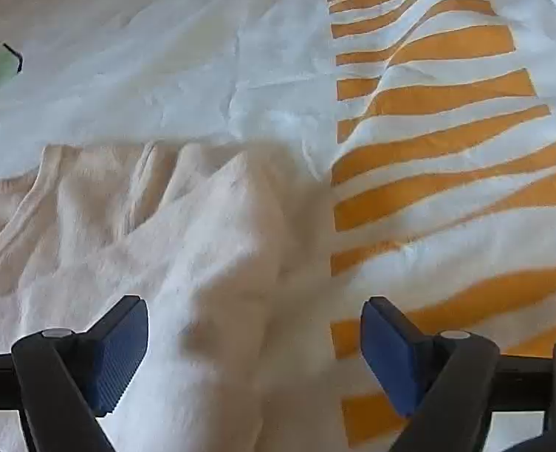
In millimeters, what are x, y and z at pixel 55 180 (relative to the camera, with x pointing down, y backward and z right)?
(-23, -275, -118)

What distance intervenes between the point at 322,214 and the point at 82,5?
390 mm

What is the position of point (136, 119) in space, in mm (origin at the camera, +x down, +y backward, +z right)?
(-62, -309, -82)

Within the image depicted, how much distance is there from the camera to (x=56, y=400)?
0.072 metres

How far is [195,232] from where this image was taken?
21.6cm

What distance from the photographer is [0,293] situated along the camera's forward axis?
234 millimetres

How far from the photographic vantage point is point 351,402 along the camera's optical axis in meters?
0.164

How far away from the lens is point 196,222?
0.219m

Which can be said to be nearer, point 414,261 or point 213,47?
point 414,261

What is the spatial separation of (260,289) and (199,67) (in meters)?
0.188

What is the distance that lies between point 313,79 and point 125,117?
4.46 inches

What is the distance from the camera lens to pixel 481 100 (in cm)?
23.1

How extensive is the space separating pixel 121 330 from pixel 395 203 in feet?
0.415

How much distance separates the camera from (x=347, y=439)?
155 millimetres

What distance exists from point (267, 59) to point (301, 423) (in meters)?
0.222

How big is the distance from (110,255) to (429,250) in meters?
0.131

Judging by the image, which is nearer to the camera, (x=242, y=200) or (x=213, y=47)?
(x=242, y=200)

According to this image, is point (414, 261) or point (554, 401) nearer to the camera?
point (554, 401)

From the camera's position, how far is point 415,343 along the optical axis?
0.100 metres

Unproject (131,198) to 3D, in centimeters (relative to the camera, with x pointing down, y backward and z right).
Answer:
(-1.3, -25.3, -6.9)

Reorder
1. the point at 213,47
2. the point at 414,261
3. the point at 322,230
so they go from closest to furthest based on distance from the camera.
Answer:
the point at 414,261 → the point at 322,230 → the point at 213,47

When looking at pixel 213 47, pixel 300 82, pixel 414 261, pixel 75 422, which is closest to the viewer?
pixel 75 422

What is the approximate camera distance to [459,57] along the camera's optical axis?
0.250m
